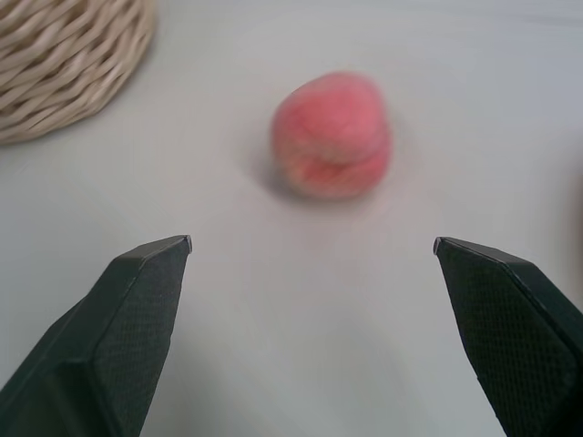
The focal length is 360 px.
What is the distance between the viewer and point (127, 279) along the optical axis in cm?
6.6

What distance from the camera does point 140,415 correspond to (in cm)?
6.8

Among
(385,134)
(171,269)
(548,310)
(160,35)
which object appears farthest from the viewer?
(160,35)

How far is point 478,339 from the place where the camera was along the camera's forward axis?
80 millimetres

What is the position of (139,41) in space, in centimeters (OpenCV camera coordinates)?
(-9.6, -11.6, 23.3)

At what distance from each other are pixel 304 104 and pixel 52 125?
158mm

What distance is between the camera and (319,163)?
0.529 ft

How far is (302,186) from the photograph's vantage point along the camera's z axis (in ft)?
0.56

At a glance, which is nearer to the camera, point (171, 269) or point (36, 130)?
point (171, 269)

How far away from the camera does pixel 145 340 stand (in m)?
0.07

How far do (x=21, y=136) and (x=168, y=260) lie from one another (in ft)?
0.61

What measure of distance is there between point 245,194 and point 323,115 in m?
0.07

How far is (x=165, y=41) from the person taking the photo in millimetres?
256

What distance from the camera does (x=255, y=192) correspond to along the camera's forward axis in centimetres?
19.6

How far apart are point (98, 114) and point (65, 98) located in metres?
0.03

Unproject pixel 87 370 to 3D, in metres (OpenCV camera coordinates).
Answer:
(-0.030, 0.023, 0.053)

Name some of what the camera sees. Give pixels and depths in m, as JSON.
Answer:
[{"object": "peach", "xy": [333, 136], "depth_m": 0.152}]

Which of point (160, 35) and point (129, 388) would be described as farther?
point (160, 35)
